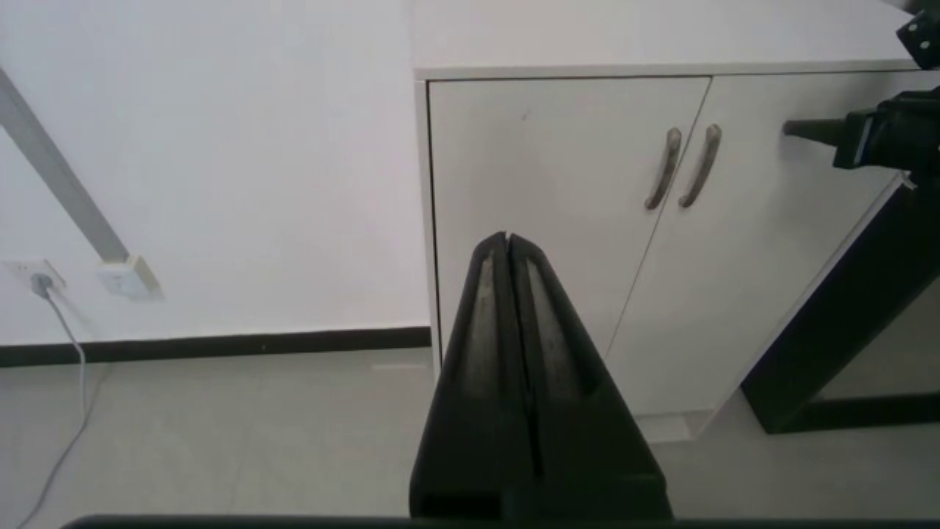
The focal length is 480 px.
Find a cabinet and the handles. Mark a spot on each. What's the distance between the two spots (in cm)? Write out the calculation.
Cabinet: at (558, 191), depth ≈ 45.4 cm
Handles: at (702, 166), depth ≈ 44.3 cm
Difference in the image plane ≈ 13.3 cm
Depth difference = 45.4 - 44.3 = 1.1 cm
Straight-line distance = √(difference in the image plane² + depth difference²) = √(13.3² + 1.1²) = 13.3 cm
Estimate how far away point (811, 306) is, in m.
0.788
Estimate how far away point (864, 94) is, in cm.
41.3
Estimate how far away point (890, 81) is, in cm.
40.7
